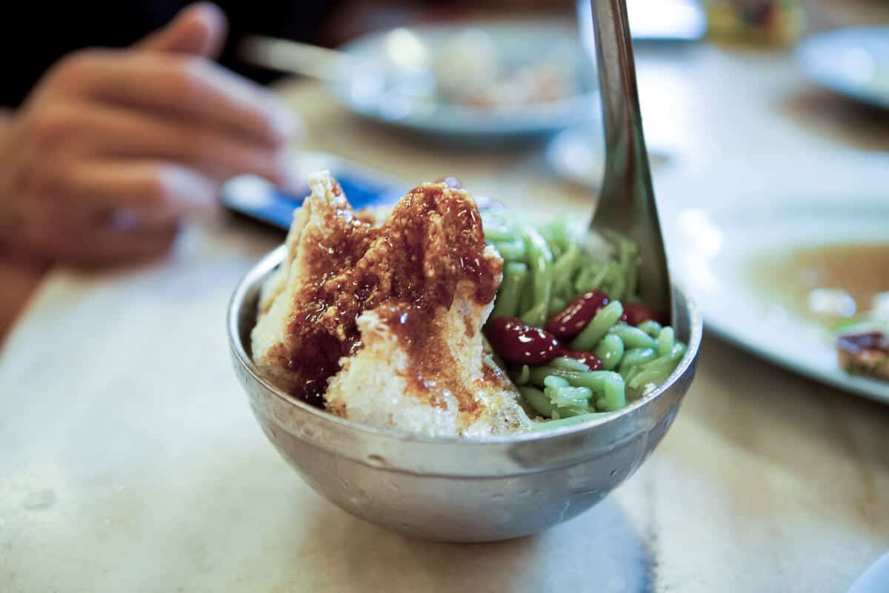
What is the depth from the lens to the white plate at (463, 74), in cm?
70.6
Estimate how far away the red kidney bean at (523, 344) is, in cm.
39.3
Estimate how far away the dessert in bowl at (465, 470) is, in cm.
36.8
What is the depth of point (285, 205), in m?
0.56
